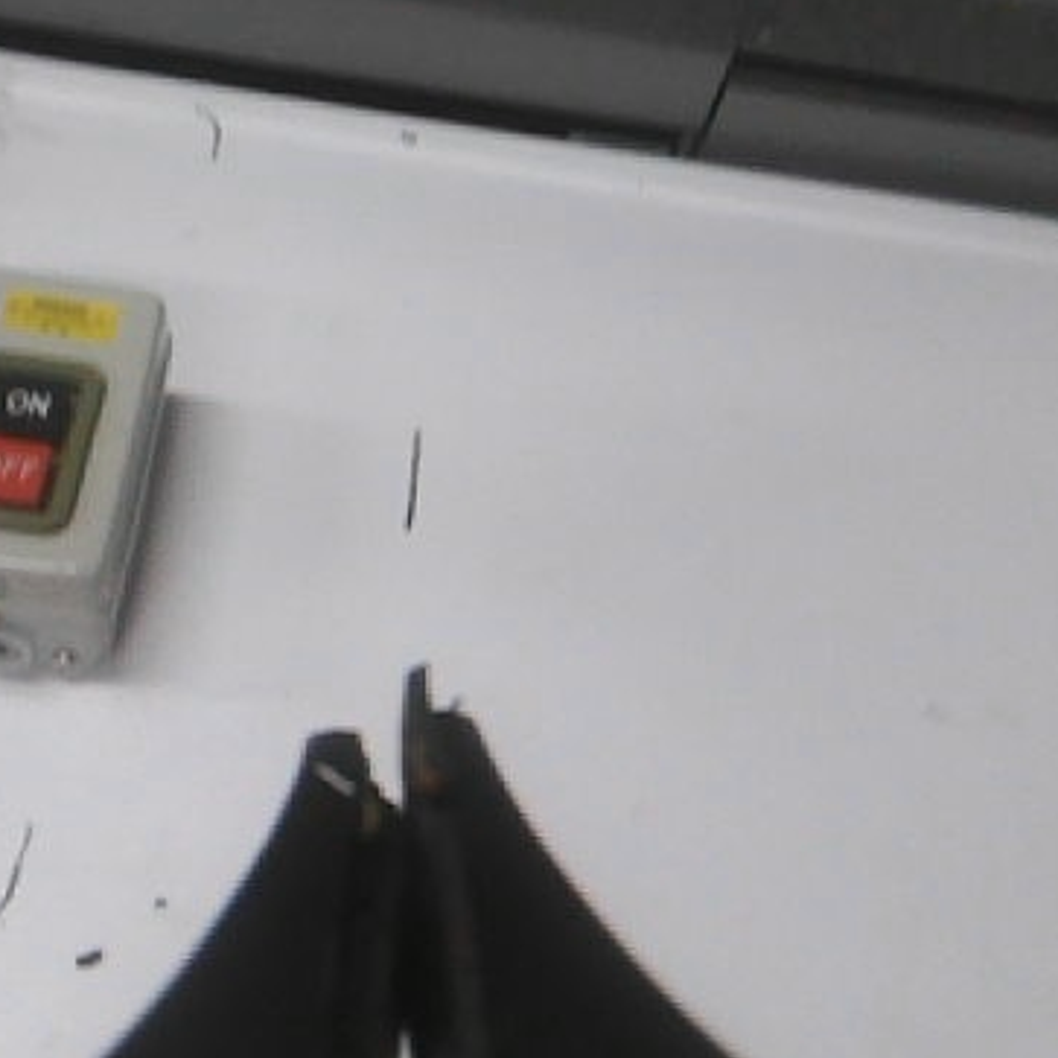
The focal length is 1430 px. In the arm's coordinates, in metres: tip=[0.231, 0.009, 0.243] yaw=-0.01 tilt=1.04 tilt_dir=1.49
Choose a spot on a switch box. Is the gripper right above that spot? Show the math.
Switch box: at (13, 499)
Spot straight below the gripper: below the picture
Offset right in the picture ≈ -0.072 m
Offset up in the picture ≈ 0.152 m
Picture right, in the arm's axes = (cos(yaw), sin(yaw)) = (cos(-0.01), sin(-0.01)) = (1.000, -0.010)
Picture up, in the arm's axes = (-sin(yaw), cos(yaw)) = (0.010, 1.000)
Move = offset right × picture right + offset up × picture up = -0.072 × (1.000, -0.010) + 0.152 × (0.010, 1.000) = (-0.070, 0.153) m
New position = tip + move = (0.231, 0.009) + (-0.070, 0.153) = (0.161, 0.162) m
Length of the move = √((-0.070)² + 0.153²) = 0.168 m
Lined up (within 0.02 m)? 0.168 ≥ 0.02, so no
